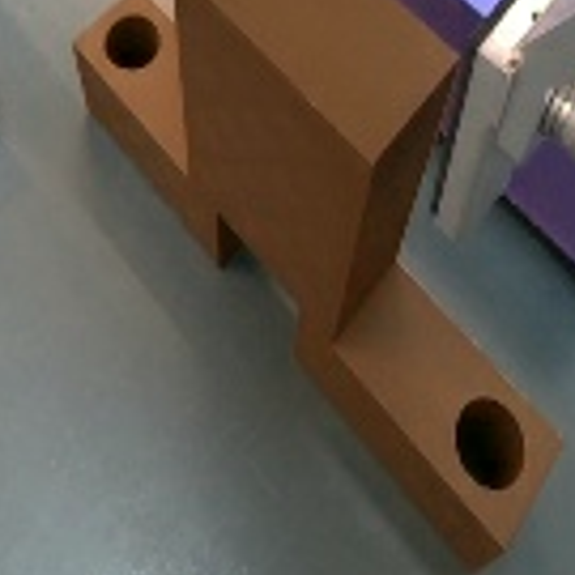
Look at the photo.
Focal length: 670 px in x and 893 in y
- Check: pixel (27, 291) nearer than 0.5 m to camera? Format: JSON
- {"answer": true}
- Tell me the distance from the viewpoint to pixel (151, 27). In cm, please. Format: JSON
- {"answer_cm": 22.9}
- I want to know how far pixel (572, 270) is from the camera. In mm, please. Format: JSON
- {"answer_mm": 239}
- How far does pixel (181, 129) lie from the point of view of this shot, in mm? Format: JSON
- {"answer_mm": 212}
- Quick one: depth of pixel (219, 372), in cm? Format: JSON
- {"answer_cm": 21.8}
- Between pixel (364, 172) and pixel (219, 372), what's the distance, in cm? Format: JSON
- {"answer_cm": 10.1}
